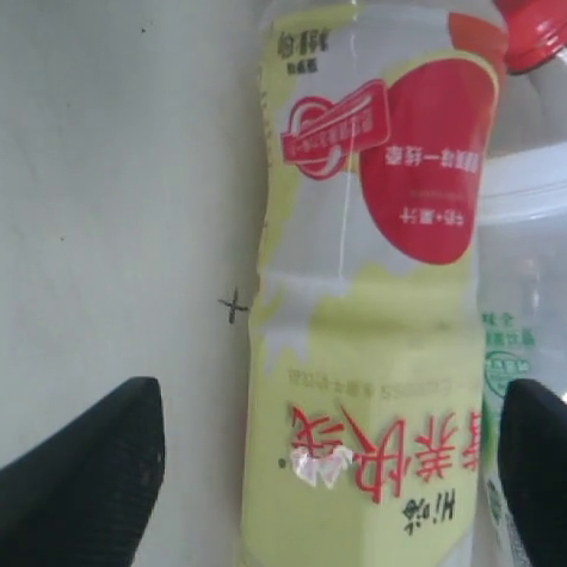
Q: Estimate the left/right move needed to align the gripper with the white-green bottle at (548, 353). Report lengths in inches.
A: With respect to the gripper tips, the lateral displacement of the white-green bottle at (548, 353) is 2.1 in to the right.
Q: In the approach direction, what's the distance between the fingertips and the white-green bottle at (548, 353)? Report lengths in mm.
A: In the pointing direction, the distance still to close between the jaws and the white-green bottle at (548, 353) is 31 mm.
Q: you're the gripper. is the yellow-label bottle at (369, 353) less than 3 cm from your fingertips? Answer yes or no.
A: Yes
